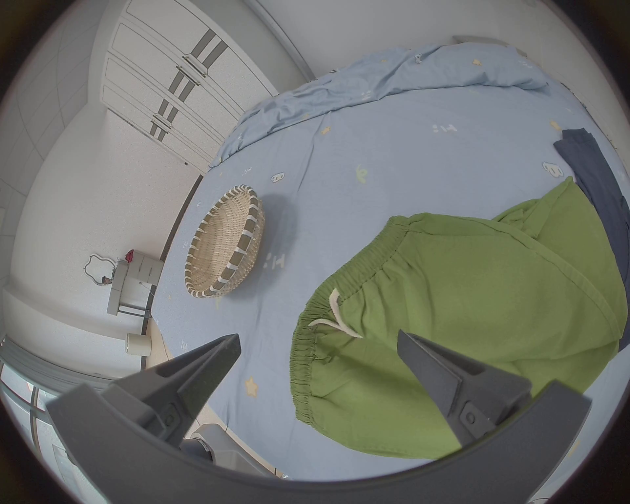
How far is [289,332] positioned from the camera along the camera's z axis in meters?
0.252

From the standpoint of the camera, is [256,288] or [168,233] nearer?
[256,288]

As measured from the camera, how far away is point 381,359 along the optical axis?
164mm

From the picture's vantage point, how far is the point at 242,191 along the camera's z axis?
1.221 ft

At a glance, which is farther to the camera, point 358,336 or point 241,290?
point 241,290

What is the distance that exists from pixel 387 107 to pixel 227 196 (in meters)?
0.481

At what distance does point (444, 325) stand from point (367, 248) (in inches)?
4.64

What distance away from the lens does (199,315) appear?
39.7 cm

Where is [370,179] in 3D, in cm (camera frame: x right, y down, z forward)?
(10.0, -13.1, 28.1)

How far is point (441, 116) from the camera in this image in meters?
0.247

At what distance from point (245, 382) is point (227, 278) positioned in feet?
0.645

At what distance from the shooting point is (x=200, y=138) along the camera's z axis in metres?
1.271

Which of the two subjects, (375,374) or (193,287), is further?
(193,287)

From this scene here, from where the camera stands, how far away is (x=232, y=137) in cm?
78.0

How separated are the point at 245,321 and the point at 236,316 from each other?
3.2cm

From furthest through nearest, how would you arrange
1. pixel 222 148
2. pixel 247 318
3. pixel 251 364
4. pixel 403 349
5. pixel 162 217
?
pixel 162 217 > pixel 222 148 > pixel 247 318 > pixel 251 364 > pixel 403 349

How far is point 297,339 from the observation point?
196 mm

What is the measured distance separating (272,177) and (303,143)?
5.42 inches

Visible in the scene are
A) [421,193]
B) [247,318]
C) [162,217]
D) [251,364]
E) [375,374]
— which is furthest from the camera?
[162,217]

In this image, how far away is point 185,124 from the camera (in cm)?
108.7

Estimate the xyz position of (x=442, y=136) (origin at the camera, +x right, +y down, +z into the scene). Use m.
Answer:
(0.242, -0.218, 0.234)

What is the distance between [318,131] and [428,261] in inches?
18.37

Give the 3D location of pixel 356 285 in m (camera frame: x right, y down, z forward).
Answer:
(0.045, 0.034, 0.173)
